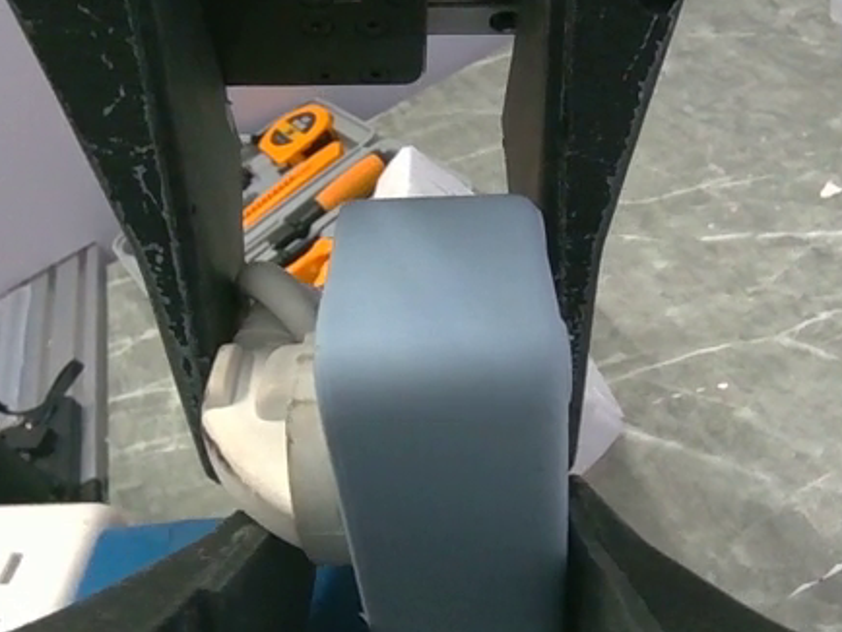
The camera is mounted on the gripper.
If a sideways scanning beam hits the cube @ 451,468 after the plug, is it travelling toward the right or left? Right
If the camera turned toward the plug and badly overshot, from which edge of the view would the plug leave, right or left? Right
